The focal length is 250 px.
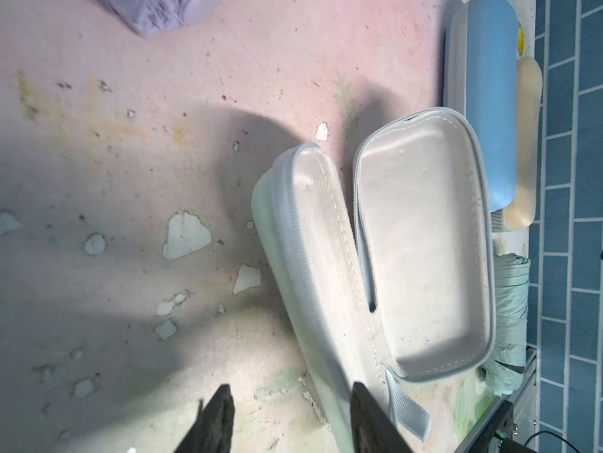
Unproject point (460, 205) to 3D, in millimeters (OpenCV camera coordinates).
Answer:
(97, -11, 160)

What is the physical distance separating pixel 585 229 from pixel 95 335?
729mm

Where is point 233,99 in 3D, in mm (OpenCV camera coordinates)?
(-32, -55, 121)

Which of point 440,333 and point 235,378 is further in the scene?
point 440,333

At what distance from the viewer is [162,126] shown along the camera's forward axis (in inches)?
4.00

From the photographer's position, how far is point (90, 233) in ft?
0.283

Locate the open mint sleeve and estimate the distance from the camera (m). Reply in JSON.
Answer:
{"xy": [423, 251], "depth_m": 0.164}

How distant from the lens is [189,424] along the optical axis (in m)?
0.105

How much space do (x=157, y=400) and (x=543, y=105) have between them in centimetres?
75.1

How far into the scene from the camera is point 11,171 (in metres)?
0.075

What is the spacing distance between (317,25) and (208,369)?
0.182 meters

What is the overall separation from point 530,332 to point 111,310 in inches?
29.58

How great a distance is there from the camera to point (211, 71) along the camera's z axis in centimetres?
11.4

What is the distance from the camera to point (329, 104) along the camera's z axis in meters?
0.160

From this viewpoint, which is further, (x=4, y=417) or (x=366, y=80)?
(x=366, y=80)

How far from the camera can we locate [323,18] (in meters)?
0.157

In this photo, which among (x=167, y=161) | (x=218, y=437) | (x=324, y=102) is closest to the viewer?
(x=218, y=437)

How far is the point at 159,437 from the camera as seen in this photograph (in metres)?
0.097
